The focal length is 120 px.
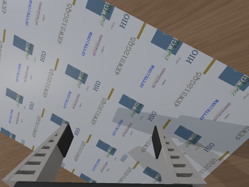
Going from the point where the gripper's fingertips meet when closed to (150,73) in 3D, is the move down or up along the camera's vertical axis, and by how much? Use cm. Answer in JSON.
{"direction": "up", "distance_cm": 5.4}

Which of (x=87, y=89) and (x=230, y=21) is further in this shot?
(x=87, y=89)

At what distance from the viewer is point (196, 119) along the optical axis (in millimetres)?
117

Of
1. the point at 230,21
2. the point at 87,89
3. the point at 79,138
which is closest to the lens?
the point at 230,21

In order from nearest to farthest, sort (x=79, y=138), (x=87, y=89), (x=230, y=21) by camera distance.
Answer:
(x=230, y=21) < (x=87, y=89) < (x=79, y=138)

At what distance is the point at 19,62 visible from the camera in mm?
135

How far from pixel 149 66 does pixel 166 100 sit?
37 millimetres

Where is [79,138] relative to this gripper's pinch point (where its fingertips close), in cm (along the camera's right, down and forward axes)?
(-4.6, 2.3, 4.2)

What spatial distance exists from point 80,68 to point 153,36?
0.08 metres

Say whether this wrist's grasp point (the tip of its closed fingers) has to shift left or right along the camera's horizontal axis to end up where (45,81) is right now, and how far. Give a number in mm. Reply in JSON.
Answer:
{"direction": "left", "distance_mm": 80}

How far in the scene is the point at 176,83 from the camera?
11.1 centimetres

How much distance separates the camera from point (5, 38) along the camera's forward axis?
0.13 metres

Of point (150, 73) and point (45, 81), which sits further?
point (45, 81)

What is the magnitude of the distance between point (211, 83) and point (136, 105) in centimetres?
7.2

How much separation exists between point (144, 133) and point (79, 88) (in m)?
0.09

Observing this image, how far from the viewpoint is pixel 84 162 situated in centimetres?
16.0

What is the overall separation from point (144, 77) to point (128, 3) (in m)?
0.07

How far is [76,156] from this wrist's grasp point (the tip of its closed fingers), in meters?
0.09

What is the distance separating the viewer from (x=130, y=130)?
0.438 feet

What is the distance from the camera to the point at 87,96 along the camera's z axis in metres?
0.13

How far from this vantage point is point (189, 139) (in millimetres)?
124

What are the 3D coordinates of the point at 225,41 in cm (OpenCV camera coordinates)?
(8.2, -4.2, 9.6)

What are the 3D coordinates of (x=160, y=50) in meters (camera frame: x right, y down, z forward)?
(0.032, -0.039, 0.106)

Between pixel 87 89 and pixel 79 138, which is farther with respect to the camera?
pixel 79 138

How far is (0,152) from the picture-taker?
0.613 ft

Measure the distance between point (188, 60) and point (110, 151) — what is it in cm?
13.2
